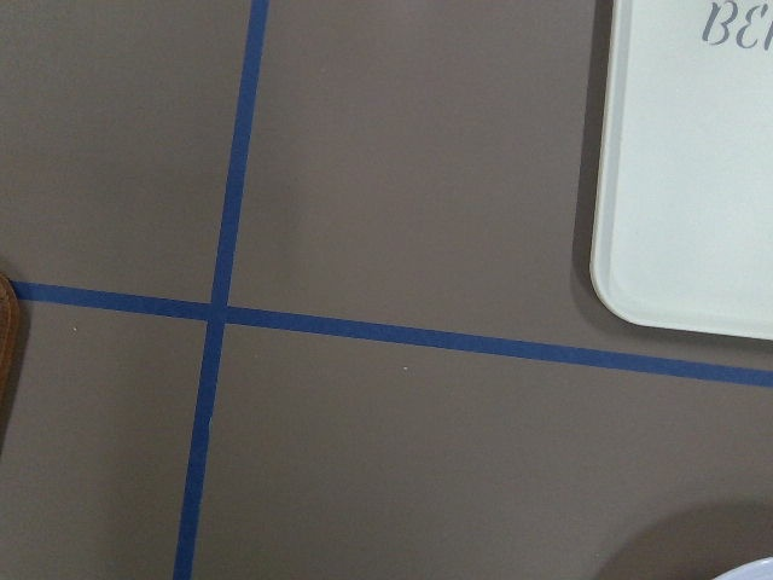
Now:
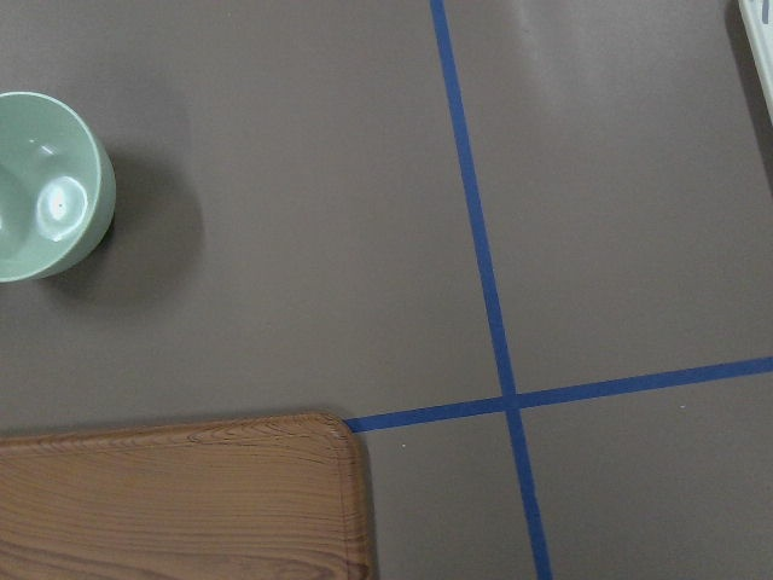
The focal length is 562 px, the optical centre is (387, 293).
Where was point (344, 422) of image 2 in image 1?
[10, 283]
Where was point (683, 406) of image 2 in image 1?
[406, 368]
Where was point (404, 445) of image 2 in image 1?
[76, 329]
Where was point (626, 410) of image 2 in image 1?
[344, 355]
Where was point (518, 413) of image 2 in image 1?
[222, 326]
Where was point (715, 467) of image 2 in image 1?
[419, 442]
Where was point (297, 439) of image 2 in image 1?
out of view
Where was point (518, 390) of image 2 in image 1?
[230, 303]
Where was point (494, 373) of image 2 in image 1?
[209, 275]
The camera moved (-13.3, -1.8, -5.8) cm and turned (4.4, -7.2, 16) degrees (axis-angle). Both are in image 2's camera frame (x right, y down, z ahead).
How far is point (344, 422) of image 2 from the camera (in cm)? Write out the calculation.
Same point in image 1: (10, 283)
Lens distortion: small
Corrected for the turn = (10, 283) rotated by (-4.4, 7.2, -16) degrees = (118, 413)
Parallax in x = 118 − 344 = -226 px
Pixels from centre = 118 − 387 = -269 px
Depth = (focal length × move right − pixels from centre × move ahead) ÷ parallax = (562 × (-13.3) − (-269) × (-5.8)) ÷ (-226) = (-7474.6 − 1560.2) ÷ (-226) = -9034.8 ÷ (-226) = 40.0 cm
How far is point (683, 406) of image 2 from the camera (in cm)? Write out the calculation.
Same point in image 1: (406, 368)
Lens distortion: small
Corrected for the turn = (406, 368) rotated by (-4.4, 7.2, -16) degrees = (504, 395)
Parallax in x = 504 − 683 = -179 px
Pixels from centre = 504 − 387 = 117 px
Depth = (focal length × move right − pixels from centre × move ahead) ÷ parallax = (562 × (-13.3) − 117 × (-5.8)) ÷ (-179) = (-7474.6 − (-678.6)) ÷ (-179) = -6796 ÷ (-179) = 38.0 cm
